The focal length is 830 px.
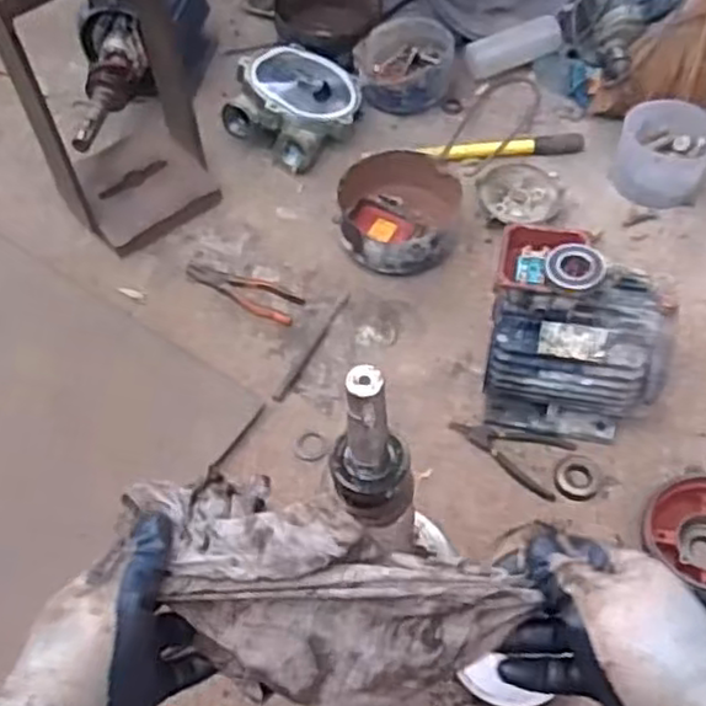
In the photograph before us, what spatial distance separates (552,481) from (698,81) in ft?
2.642

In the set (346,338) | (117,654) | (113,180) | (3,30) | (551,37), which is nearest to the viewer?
(117,654)

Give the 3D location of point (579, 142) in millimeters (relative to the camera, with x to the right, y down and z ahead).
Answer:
(399, -368, 1494)

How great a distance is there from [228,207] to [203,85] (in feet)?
1.041

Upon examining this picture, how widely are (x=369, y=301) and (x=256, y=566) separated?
842 millimetres

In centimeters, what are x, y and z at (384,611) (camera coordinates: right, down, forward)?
(1.9, 15.6, 49.1)

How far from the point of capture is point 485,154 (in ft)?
4.815

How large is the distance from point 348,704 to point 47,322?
91.3 centimetres

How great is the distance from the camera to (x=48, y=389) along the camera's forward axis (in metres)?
1.204

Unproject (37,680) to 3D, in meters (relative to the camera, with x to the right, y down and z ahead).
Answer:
(-0.166, 0.173, 0.426)

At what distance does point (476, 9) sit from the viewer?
1.730m

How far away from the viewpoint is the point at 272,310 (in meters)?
1.293

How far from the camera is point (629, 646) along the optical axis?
407 mm

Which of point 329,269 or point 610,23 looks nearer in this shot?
point 329,269

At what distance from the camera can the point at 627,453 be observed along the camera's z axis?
3.805ft

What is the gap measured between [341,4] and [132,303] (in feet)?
2.468

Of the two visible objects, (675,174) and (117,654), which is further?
(675,174)

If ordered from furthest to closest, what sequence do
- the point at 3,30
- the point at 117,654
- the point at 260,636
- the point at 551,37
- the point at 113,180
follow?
the point at 551,37 > the point at 113,180 > the point at 3,30 > the point at 260,636 > the point at 117,654

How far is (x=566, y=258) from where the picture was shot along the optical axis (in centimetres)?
101.0

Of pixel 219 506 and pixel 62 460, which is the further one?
pixel 62 460

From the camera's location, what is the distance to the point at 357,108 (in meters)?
1.511

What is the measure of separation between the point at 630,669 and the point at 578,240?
0.736 metres

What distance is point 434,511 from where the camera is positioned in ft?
3.698
